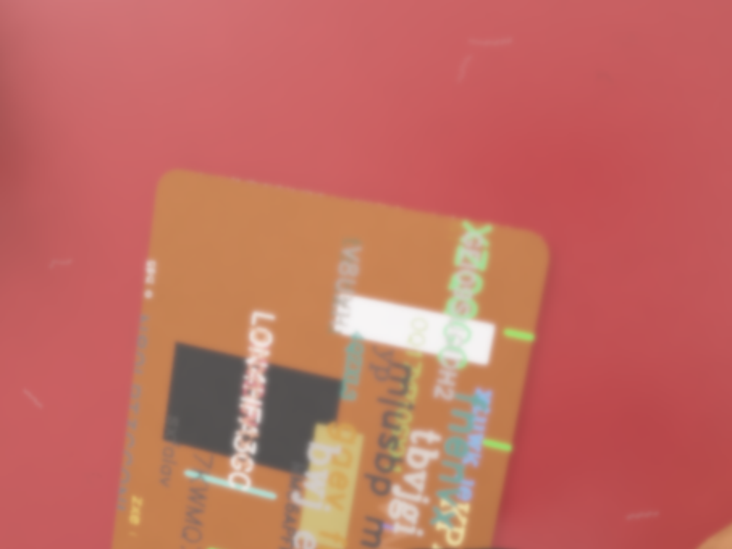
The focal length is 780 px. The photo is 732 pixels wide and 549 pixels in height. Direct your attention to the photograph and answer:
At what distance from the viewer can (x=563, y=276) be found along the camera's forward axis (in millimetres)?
100

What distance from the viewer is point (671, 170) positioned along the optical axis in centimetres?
9.5

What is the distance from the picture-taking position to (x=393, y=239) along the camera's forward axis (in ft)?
0.34

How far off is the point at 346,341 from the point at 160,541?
0.04m

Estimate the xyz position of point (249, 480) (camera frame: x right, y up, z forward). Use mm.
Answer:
(-17, -29, 111)

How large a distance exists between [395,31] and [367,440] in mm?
54

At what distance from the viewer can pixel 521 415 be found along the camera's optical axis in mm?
103

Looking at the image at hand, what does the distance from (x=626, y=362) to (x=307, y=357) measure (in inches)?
1.62

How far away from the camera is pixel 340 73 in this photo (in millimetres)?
102

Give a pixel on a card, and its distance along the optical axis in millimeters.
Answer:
(309, 415), 108 millimeters

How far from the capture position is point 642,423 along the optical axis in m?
0.10

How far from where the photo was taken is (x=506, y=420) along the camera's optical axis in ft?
0.34

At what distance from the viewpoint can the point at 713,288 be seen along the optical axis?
0.10m

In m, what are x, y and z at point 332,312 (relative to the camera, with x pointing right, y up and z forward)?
(-0.005, -0.005, 0.106)
